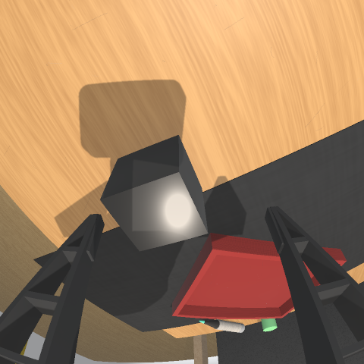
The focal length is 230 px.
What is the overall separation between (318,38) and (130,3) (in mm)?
126

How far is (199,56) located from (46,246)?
2024mm

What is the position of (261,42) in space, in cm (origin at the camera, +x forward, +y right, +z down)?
(12.5, 5.1, -8.9)

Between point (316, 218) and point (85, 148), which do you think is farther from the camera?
point (316, 218)

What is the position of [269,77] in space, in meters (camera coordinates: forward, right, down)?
(0.138, 0.059, -0.070)

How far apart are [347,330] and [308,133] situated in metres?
0.706

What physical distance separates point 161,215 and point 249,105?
9.4cm

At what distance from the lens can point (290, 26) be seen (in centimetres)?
11.7

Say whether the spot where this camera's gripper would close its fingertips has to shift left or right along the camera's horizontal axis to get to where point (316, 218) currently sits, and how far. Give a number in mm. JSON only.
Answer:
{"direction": "right", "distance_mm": 138}

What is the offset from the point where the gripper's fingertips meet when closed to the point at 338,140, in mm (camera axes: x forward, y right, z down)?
(57, 130, -50)

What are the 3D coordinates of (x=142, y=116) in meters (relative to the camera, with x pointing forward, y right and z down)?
(0.154, -0.027, -0.045)

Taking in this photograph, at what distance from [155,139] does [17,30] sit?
0.134m

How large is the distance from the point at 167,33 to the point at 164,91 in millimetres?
38

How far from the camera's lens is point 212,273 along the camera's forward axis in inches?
9.91

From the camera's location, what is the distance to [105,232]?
0.710 feet

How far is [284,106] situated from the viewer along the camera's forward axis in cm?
14.9

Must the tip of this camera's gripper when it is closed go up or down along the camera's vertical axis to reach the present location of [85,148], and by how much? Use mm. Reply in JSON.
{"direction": "up", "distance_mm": 42}

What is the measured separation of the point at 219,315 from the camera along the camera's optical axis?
0.962 ft

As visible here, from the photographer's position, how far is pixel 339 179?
0.604ft

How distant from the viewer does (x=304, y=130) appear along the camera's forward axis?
160 mm

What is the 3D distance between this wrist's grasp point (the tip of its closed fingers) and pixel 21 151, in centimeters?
15.5

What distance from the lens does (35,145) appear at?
0.533 ft

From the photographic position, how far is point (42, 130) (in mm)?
155
